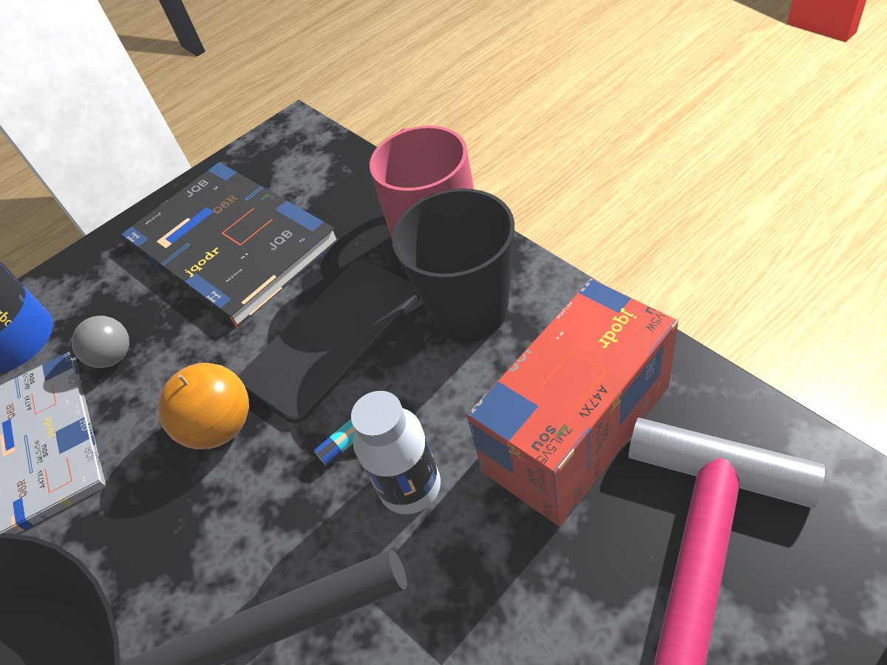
The book at x=230, y=241 is farther from the camera than the cup at x=457, y=246 by 3.4 inches.
The spot at x=450, y=162 is farther from the camera than the bottle at x=395, y=453 by 6.7 inches.
The spot at x=174, y=202 is farther from the camera than the spot at x=253, y=660 by 10.4 inches.
The spot at x=641, y=290 is farther from the camera than the spot at x=564, y=455 by 49.7 inches.
Out of the hammer at x=712, y=520 and the spot at x=625, y=58, closest to the camera is the hammer at x=712, y=520.
